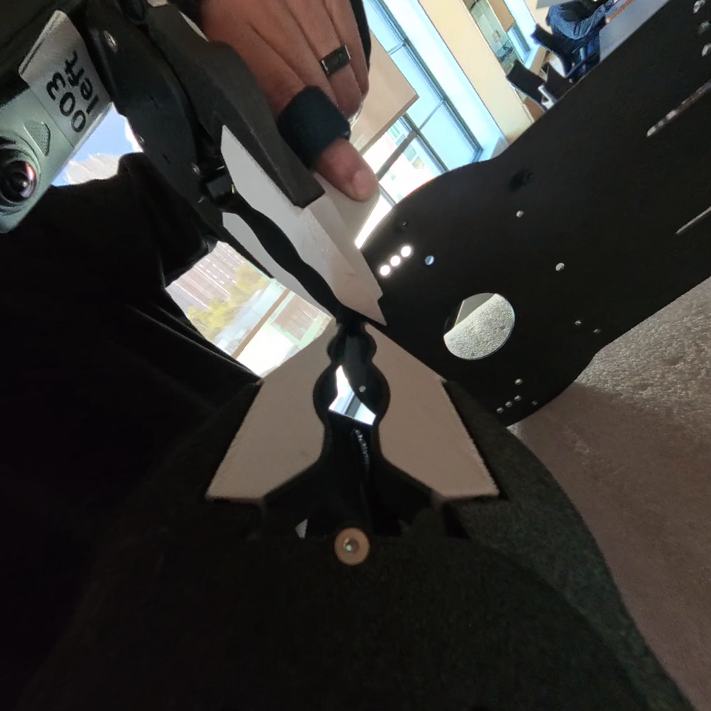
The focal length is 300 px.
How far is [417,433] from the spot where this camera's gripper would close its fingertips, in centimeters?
8.4

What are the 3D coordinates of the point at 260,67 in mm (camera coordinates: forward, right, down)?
(122, -39, -117)

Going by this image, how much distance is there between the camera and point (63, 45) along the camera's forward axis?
0.355 ft

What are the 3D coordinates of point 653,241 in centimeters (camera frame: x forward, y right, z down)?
(14.6, 14.5, -5.6)

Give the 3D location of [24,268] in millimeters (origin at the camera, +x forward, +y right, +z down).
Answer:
(258, -285, -75)

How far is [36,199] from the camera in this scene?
0.123 meters

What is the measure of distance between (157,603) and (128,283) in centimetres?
38.1

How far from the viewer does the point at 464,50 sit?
3.614 m

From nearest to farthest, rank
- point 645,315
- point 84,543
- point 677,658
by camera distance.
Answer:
1. point 677,658
2. point 645,315
3. point 84,543

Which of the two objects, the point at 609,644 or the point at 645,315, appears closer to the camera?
the point at 609,644

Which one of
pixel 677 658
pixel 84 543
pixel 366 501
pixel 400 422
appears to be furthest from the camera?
pixel 366 501

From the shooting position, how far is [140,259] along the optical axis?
338mm

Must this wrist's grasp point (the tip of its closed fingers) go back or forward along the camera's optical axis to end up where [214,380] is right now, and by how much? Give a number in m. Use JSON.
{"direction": "forward", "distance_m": 0.187}

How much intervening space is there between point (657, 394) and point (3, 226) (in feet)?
0.991

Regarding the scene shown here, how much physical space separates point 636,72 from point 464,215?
78 millimetres

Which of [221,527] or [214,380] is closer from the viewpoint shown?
[221,527]

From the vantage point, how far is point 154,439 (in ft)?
0.867

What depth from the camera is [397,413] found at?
0.084 m

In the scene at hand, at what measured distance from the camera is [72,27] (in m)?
0.108

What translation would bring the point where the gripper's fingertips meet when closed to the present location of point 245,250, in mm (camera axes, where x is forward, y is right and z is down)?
(20, -63, -46)

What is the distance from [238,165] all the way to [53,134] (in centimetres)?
7.3

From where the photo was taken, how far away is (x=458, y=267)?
0.487 ft

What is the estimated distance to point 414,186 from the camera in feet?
10.621

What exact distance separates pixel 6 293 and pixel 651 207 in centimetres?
43.1

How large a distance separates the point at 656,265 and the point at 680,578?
138 millimetres

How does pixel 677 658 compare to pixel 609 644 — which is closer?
pixel 609 644

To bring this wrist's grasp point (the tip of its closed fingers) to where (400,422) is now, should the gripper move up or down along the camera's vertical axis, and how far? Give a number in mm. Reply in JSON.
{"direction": "down", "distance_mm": 33}
